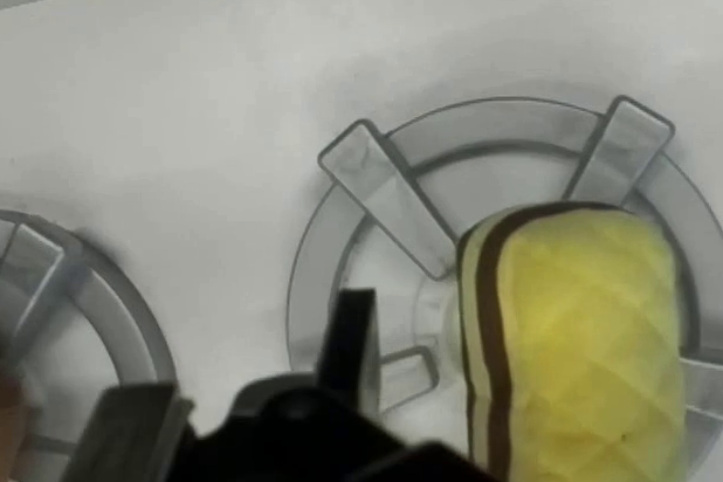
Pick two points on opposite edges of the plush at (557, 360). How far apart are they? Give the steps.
Physical size ≈ 4.8 cm
Edges: (462, 368), (680, 350)
Size in pixels = √((680 - 462)² + (368 - 350)²) = 219 px
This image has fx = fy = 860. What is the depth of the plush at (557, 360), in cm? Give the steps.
Depth = focal length × physical size / size in pixels = 860 × 4.8 / 219 = 18.8 cm
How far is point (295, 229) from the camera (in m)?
0.26
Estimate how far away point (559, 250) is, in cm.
18.2
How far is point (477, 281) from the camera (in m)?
0.19
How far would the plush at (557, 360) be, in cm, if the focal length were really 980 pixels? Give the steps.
Depth = focal length × physical size / size in pixels = 980 × 4.8 / 219 = 21.5 cm
